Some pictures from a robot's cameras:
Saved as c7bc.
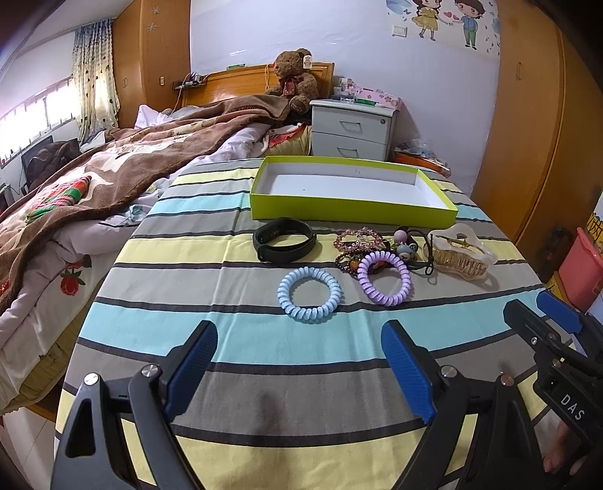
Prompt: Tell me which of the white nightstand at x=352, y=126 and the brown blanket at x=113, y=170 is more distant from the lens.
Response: the white nightstand

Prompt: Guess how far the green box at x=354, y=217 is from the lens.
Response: 27 centimetres

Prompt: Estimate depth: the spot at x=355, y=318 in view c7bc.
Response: 18 centimetres

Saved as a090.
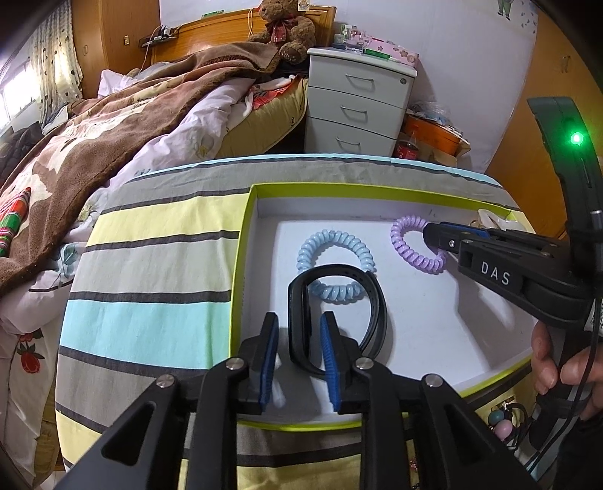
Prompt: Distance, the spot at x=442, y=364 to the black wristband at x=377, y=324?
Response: 6 centimetres

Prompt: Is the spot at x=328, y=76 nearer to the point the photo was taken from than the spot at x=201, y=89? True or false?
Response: false

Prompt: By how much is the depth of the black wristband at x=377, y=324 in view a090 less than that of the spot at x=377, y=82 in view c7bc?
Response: 95 centimetres

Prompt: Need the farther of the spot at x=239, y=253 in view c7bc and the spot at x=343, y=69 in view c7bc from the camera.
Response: the spot at x=343, y=69 in view c7bc

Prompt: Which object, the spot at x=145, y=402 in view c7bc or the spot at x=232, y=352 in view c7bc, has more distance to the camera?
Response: the spot at x=232, y=352 in view c7bc

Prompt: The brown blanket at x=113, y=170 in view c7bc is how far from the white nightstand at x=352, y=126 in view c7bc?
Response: 105 centimetres

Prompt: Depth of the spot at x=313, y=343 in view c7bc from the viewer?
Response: 16 centimetres

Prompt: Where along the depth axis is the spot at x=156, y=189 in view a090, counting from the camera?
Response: 20 centimetres

